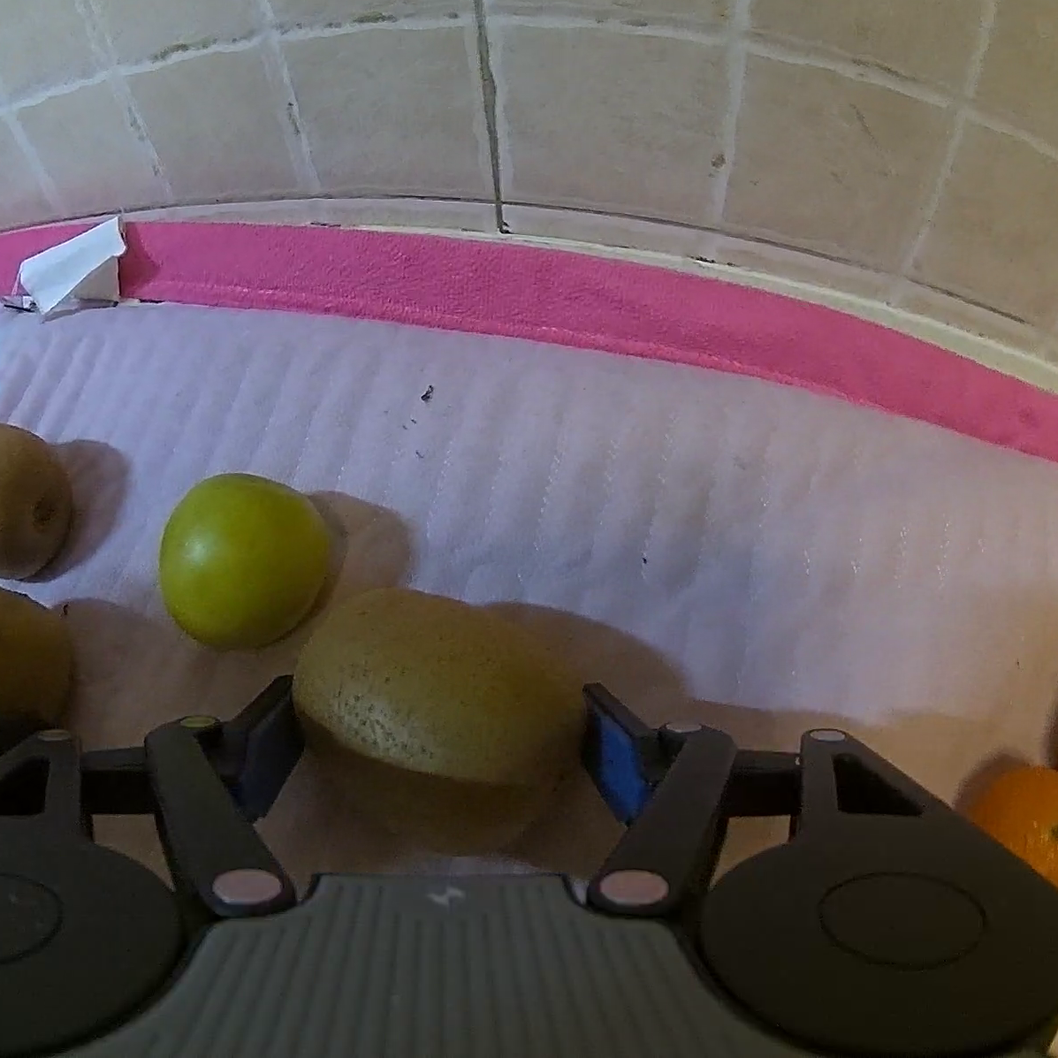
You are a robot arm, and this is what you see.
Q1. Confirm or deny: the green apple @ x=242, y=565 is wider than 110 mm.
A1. no

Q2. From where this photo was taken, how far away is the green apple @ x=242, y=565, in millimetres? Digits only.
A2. 154

